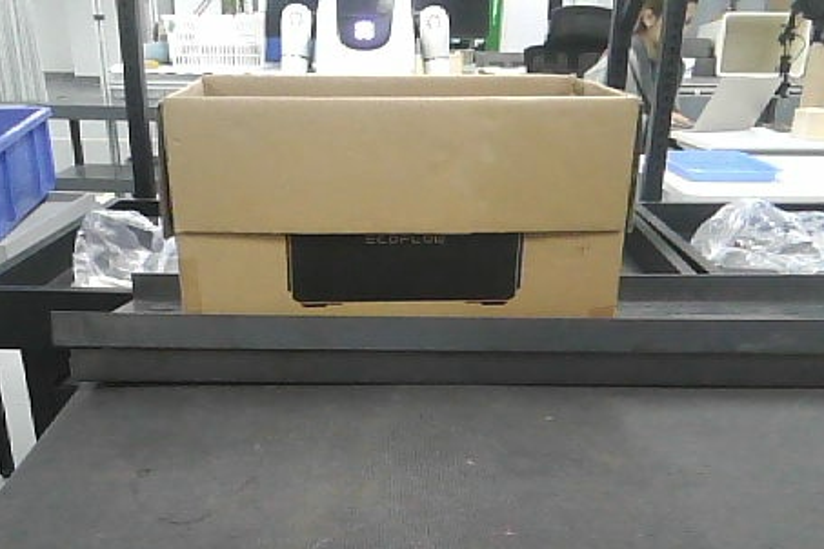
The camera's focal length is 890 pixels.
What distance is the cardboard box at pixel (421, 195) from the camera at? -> The cardboard box at pixel (421, 195) lies at roughly 902 millimeters from the camera.
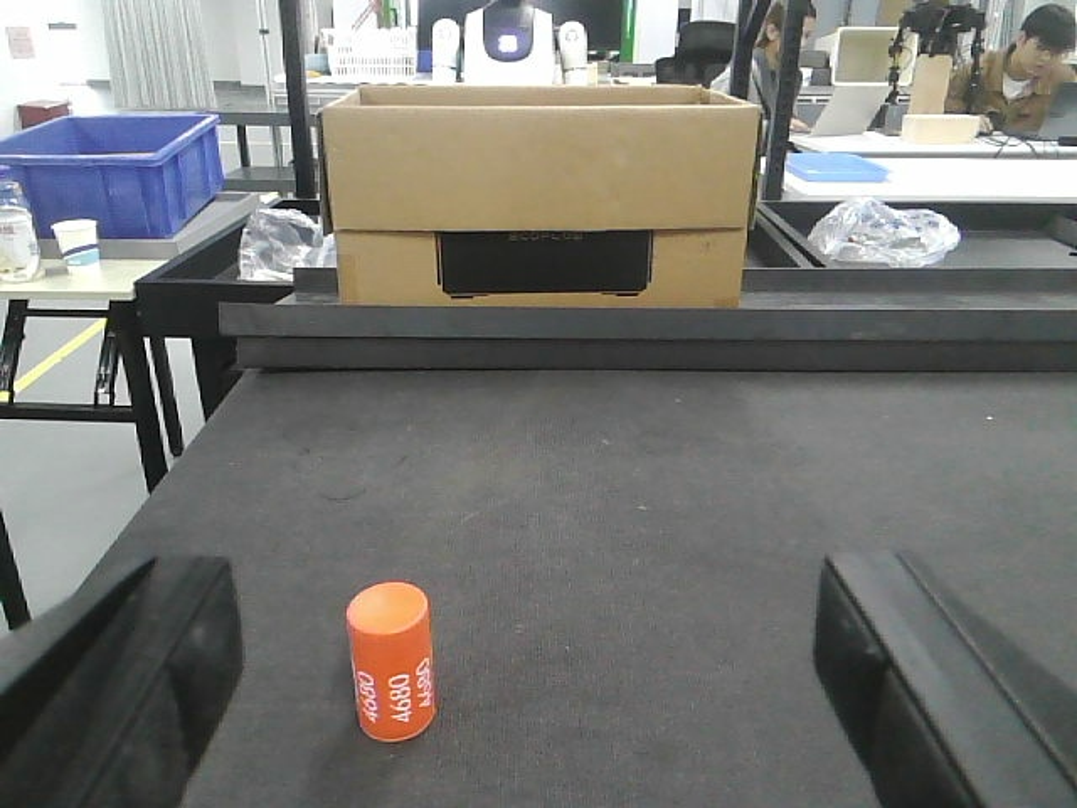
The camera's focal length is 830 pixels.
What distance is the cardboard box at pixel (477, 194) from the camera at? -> The cardboard box at pixel (477, 194) lies at roughly 903 millimeters from the camera.
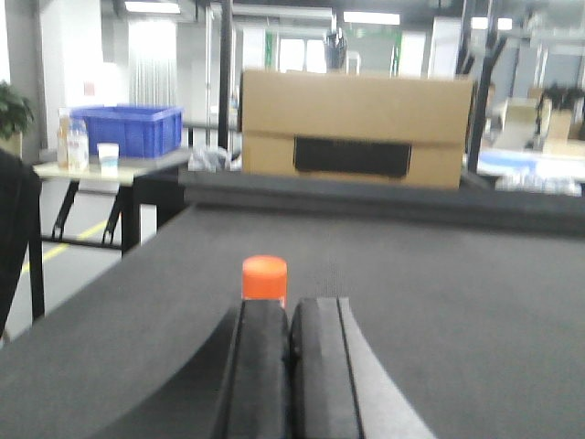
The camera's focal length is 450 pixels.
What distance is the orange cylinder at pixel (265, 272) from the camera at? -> The orange cylinder at pixel (265, 272) lies at roughly 439 millimeters from the camera.
